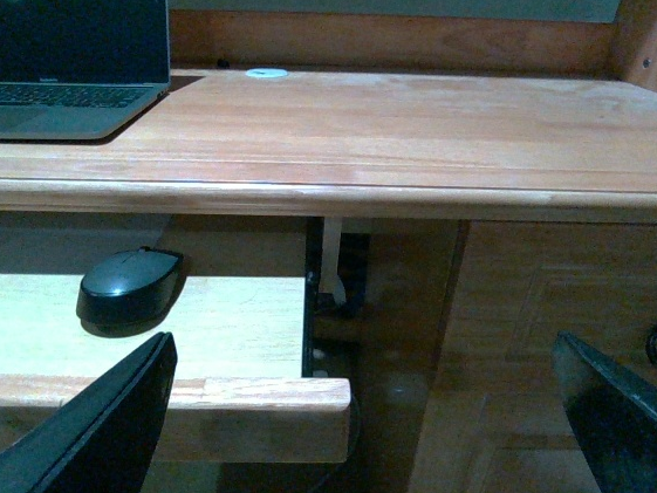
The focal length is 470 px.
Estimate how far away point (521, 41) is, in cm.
77.3
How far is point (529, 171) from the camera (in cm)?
37.4
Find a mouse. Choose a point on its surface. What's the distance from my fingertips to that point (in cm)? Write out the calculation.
Where the fingertips would meet: at (352, 346), depth ~ 10.0 cm
Mouse: at (129, 288), depth ~ 30.8 cm
Forward = object depth - fingertip depth = 30.8 - 10.0 = 20.8 cm
Right of the fingertips ~ -13.1 cm
Down from the fingertips ~ 0.8 cm
Distance = sqrt(forward**2 + right**2 + down**2) = sqrt(20.8**2 + (-13.1)**2 + 0.8**2) = 24.6 cm
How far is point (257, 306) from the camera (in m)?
0.34
